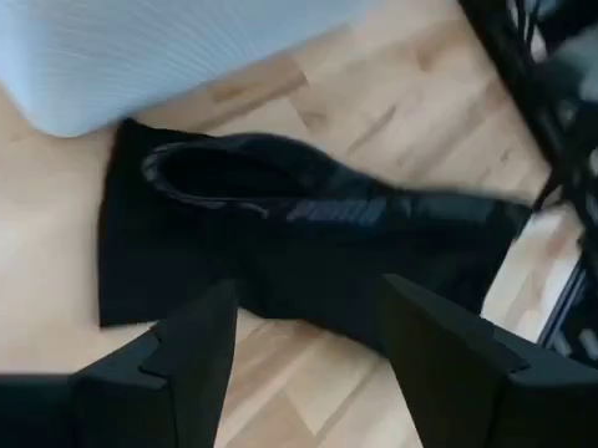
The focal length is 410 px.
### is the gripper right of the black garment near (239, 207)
yes

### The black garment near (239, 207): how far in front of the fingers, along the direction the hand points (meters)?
approximately 0.178 meters

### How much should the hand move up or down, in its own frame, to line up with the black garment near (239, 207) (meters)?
0.028 meters down

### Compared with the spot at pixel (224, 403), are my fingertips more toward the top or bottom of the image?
top

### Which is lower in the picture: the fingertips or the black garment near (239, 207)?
the fingertips

